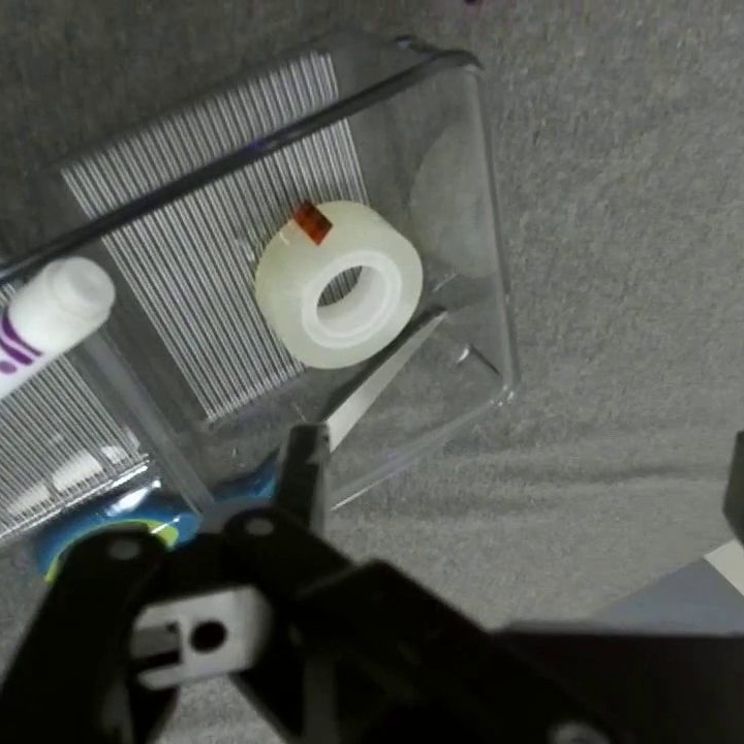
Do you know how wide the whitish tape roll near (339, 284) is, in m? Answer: 0.056
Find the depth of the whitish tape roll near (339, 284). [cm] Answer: 26.8
